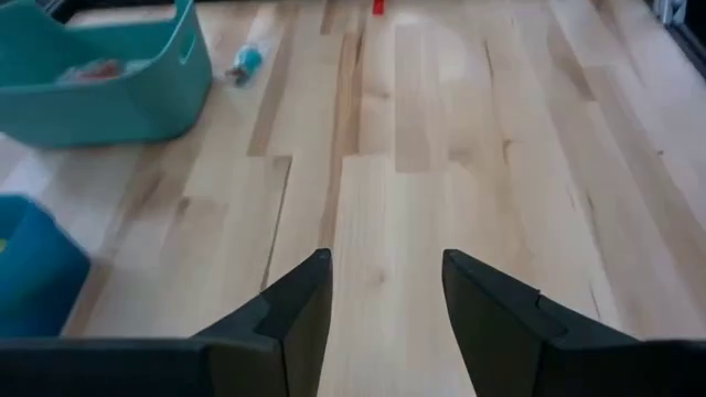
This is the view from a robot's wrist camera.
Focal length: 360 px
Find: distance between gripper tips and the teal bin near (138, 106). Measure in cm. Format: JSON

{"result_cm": 27.4}

